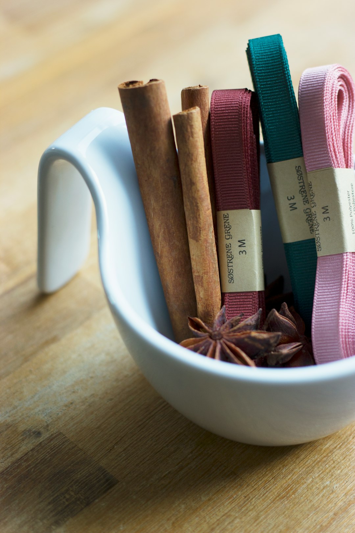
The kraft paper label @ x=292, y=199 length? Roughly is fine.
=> 0.02 m
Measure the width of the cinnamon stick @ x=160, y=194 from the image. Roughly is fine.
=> 0.01 m
